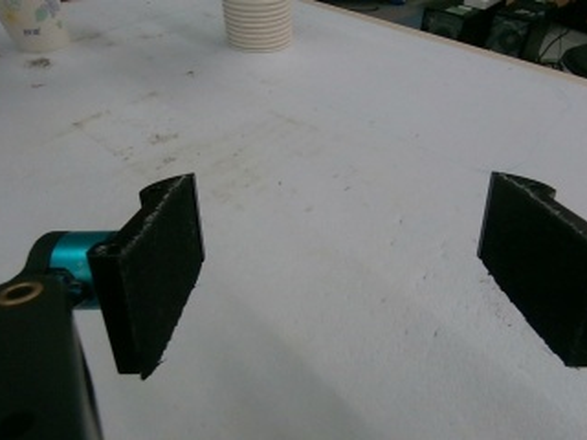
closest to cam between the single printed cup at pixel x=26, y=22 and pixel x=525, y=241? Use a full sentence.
When the single printed cup at pixel x=26, y=22 and pixel x=525, y=241 are compared by distance to the camera, the closer is pixel x=525, y=241.

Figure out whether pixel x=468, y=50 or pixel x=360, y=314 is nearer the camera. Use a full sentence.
Between pixel x=360, y=314 and pixel x=468, y=50, the one that comes first in depth is pixel x=360, y=314.

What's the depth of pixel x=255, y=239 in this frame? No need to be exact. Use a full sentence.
Looking through the camera, pixel x=255, y=239 is about 228 mm away.

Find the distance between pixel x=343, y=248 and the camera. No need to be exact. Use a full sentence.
In this image, the depth of pixel x=343, y=248 is roughly 223 mm.

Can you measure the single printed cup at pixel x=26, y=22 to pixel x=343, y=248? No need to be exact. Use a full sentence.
The distance from the single printed cup at pixel x=26, y=22 to pixel x=343, y=248 is 407 mm.

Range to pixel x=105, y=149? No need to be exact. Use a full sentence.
The camera is separated from pixel x=105, y=149 by 296 mm.

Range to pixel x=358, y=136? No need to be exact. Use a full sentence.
The camera is separated from pixel x=358, y=136 by 305 mm.

